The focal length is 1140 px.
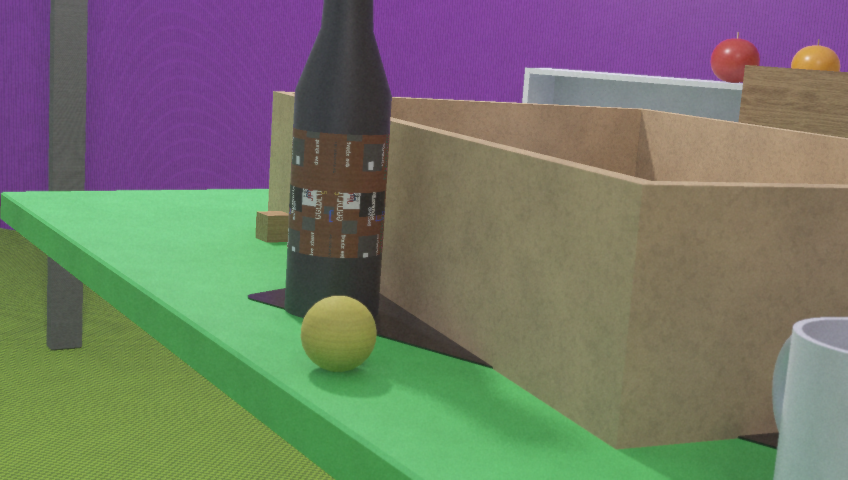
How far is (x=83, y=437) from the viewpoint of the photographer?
2.219 meters

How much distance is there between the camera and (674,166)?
1.119 metres

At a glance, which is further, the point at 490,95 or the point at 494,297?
the point at 490,95

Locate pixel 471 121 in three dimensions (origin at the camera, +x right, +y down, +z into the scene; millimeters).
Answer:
(46, -115, 1099)

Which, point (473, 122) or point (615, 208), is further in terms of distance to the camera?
point (473, 122)

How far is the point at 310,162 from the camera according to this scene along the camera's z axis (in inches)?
26.92

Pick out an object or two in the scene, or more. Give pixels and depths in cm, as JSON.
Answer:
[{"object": "ball", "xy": [338, 333], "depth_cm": 57.7}]

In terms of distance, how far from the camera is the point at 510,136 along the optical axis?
3.671 feet

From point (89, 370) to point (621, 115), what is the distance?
1.826 m

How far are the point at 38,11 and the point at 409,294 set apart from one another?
12.257ft

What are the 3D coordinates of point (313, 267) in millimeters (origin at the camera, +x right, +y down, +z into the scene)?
(-67, 17, 692)

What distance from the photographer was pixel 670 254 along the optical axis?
19.75 inches

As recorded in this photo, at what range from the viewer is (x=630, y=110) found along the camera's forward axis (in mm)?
1167

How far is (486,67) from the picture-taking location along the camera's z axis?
3451 millimetres

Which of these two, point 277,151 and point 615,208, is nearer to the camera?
point 615,208

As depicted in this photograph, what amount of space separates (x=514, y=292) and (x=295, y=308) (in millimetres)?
165

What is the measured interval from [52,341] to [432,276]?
227.4 centimetres

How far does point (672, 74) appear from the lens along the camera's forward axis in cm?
323.4
